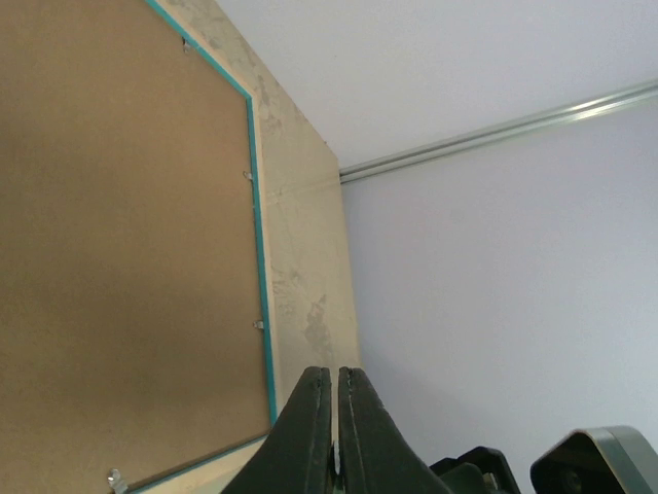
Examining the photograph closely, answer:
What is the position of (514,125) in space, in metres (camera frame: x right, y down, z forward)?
(0.381, -0.255, 0.826)

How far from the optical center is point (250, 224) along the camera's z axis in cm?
47.0

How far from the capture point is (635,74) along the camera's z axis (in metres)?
0.72

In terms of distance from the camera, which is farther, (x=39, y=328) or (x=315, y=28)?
(x=315, y=28)

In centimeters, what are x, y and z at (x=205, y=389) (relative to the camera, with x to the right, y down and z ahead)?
(-10.7, 12.0, 34.0)

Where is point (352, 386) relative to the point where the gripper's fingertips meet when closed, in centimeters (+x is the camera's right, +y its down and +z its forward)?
(0.3, -0.7, -1.6)

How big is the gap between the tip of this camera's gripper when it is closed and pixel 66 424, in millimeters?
212

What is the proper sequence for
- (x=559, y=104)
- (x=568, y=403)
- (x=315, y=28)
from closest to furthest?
(x=315, y=28)
(x=568, y=403)
(x=559, y=104)

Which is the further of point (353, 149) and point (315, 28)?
point (353, 149)

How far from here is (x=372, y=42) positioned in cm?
61.1

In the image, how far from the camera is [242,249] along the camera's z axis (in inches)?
17.38

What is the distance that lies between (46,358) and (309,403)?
221mm

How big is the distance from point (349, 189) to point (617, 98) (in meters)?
0.56

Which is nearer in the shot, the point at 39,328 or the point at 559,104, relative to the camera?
the point at 39,328

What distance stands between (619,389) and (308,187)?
2.031 ft

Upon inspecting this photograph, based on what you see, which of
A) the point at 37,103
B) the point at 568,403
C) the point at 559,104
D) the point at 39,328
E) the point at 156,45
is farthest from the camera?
the point at 559,104

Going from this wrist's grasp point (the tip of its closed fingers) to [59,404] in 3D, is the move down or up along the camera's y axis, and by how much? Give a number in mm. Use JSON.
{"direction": "down", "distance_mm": 55}

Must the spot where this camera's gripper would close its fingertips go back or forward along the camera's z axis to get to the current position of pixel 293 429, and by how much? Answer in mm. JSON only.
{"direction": "back", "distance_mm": 32}

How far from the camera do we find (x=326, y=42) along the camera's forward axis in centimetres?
60.4

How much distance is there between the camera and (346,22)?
573 mm

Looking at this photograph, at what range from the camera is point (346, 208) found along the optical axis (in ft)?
3.10

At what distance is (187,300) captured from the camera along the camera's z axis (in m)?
0.34

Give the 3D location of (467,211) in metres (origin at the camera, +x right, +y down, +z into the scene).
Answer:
(0.286, -0.077, 0.838)

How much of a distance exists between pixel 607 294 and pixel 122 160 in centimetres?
77.3

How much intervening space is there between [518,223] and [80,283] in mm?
761

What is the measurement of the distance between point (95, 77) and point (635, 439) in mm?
381

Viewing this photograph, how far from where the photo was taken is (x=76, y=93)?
0.28 metres
